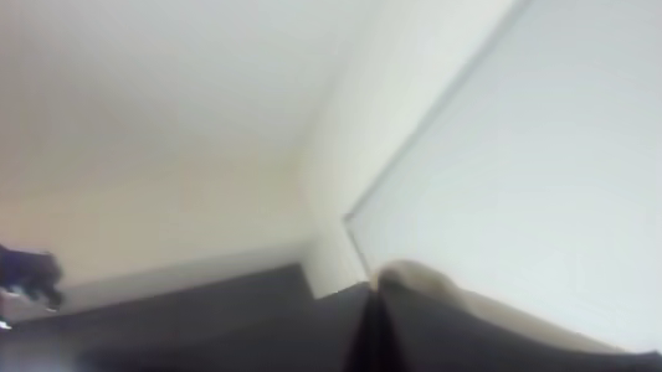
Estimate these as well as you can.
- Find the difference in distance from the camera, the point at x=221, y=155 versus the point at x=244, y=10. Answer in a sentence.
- The point at x=221, y=155 sits deeper in the scene than the point at x=244, y=10, by 19.3 inches.
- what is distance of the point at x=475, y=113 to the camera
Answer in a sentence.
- The distance between the camera and the point at x=475, y=113 comes out to 38.0 inches.
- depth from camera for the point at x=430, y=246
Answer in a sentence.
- The camera is separated from the point at x=430, y=246 by 46.5 inches.
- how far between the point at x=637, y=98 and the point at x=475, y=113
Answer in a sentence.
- A string stretched from the point at x=637, y=98 to the point at x=475, y=113 would measure 16.1 inches.
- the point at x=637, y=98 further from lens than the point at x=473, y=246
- No.
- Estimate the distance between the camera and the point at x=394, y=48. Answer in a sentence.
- The camera is separated from the point at x=394, y=48 by 46.6 inches.
